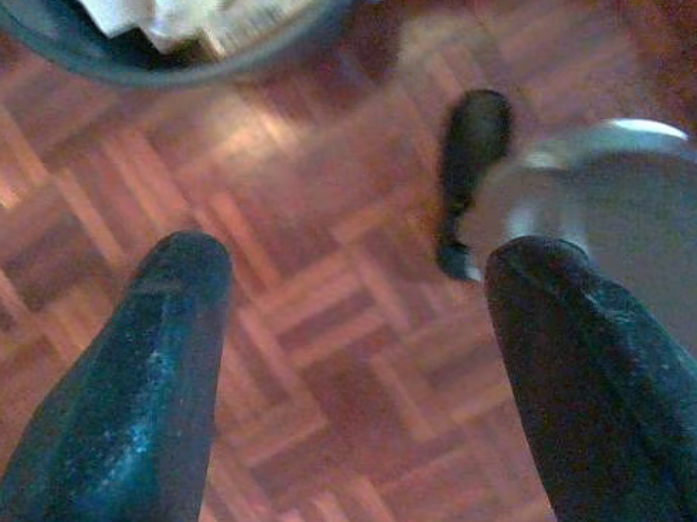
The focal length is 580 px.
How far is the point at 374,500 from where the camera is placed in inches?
27.17

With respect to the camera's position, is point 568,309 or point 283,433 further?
point 283,433

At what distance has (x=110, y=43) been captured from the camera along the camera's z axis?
0.394 m

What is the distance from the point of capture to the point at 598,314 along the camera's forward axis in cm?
7.2

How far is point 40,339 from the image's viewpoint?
65.3cm

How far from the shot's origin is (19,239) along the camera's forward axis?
2.058 feet

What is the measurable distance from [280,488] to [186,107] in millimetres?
457

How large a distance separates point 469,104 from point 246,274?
301 millimetres

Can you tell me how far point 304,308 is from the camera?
640 millimetres

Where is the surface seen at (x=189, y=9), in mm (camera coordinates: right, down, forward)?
(-121, -191, 415)

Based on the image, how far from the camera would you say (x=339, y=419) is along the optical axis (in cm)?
66.8

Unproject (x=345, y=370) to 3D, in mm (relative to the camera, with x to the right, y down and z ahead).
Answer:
(-6, 124, 656)

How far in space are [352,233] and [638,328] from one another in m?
0.555

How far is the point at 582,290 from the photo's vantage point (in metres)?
0.077

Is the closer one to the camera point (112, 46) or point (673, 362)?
point (673, 362)

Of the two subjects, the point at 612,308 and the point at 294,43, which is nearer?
the point at 612,308

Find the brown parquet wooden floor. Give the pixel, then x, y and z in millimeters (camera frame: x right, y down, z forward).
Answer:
(290,359), at (-69, 112, 654)

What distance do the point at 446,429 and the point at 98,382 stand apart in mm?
650
